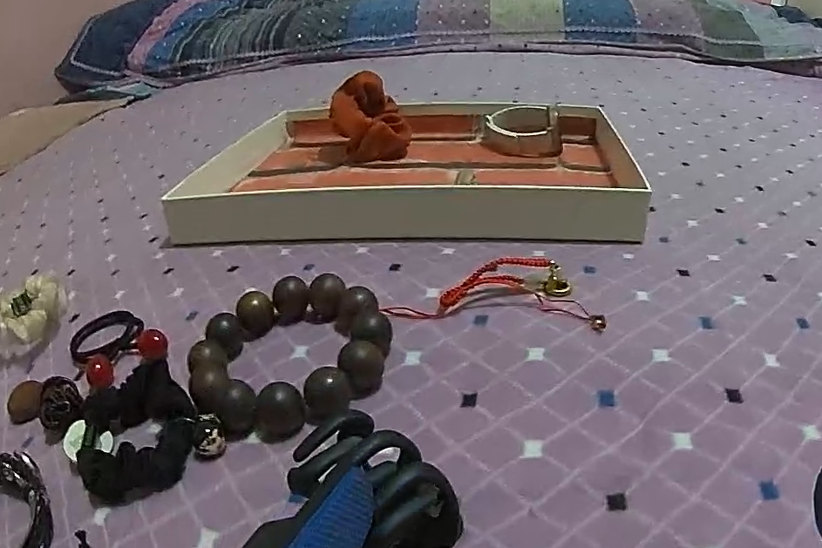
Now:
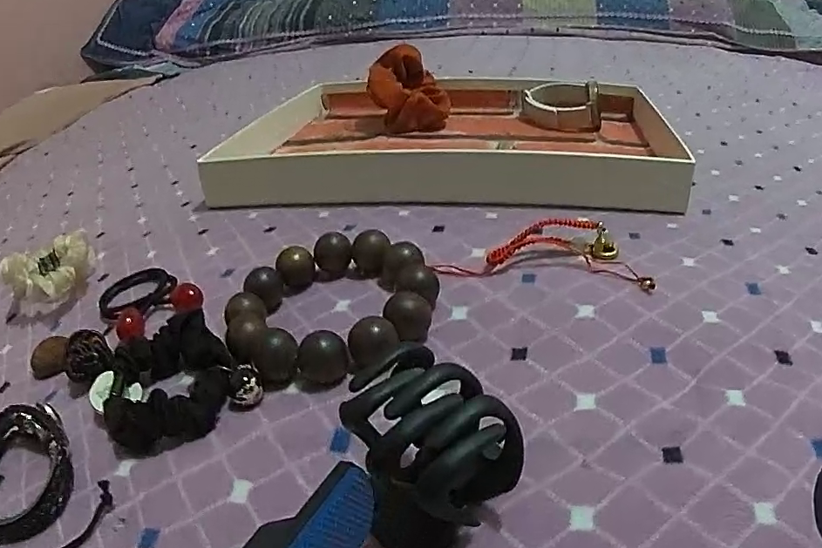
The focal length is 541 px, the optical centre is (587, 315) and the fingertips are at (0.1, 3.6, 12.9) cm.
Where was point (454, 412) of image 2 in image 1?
[393, 477]
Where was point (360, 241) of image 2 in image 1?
[316, 286]
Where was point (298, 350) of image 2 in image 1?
[256, 401]
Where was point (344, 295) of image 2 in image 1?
[302, 341]
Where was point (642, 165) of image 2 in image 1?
[599, 196]
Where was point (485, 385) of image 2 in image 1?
[436, 433]
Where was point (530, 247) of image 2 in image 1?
[483, 286]
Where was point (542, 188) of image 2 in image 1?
[499, 221]
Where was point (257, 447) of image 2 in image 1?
[221, 498]
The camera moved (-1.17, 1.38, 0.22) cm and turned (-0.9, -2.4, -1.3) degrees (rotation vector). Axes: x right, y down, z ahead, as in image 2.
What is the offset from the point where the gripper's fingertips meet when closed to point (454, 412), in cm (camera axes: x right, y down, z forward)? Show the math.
Match in image 1: (393, 477)
Lens distortion: too large to triangulate
Depth ≈ 12.0 cm
Right of the camera = (x − centre x) × depth / focal length = (454 − 587) × 12.0 / 541 = -3.0 cm
Down from the camera = (y − centre y) × depth / focal length = (412 − 315) × 12.0 / 541 = 2.2 cm
Offset = (right, down, depth) − fingertips = (-3.0, 2.2, 12.0) − (0.1, 3.6, 12.9) = (-3.1, -1.4, -0.9) cm
Would the fingertips close on that exact spot? maybe
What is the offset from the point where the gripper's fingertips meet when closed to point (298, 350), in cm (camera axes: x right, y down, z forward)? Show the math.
Match in image 1: (256, 401)
Lens distortion: too large to triangulate
Depth ≈ 17.3 cm
Right of the camera ≈ -10.3 cm
Down from the camera ≈ 1.2 cm
Offset = (right, down, depth) − fingertips = (-10.3, 1.2, 17.3) − (0.1, 3.6, 12.9) = (-10.4, -2.4, 4.4) cm
Would the fingertips close on that exact spot? no
